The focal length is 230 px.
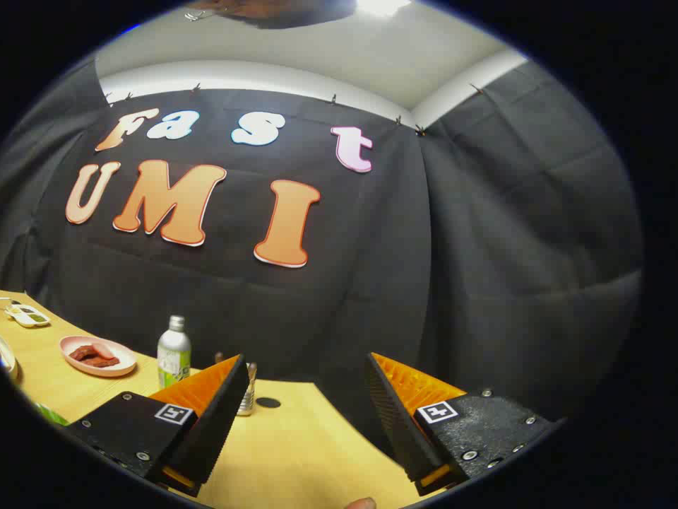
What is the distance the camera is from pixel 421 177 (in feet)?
3.100

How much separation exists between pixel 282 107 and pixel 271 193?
55.9cm

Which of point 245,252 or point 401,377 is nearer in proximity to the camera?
point 401,377

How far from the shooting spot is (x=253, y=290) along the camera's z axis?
0.649m

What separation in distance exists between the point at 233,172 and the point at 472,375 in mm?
1110

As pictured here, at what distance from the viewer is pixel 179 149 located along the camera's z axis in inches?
25.52

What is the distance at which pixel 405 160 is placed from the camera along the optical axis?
0.958 metres

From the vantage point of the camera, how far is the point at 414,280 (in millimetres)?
829

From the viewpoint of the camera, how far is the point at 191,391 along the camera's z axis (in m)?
0.077

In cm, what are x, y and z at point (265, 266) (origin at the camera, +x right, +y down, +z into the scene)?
(-22.3, 4.0, 67.7)

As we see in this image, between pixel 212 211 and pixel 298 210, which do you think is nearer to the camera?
pixel 212 211

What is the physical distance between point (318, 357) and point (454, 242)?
662 mm

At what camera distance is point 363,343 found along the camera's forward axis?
0.729 meters

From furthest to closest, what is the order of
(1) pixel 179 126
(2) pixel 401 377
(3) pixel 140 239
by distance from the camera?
(1) pixel 179 126, (3) pixel 140 239, (2) pixel 401 377

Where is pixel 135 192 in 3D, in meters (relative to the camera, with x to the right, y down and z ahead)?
(-0.707, -0.269, 0.555)

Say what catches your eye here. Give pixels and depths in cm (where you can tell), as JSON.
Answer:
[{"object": "worktop", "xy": [289, 452]}, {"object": "bottle", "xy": [173, 351], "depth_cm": 28.8}, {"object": "green scrap", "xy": [50, 414]}]

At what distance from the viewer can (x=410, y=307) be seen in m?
0.803

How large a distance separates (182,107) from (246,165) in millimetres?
604
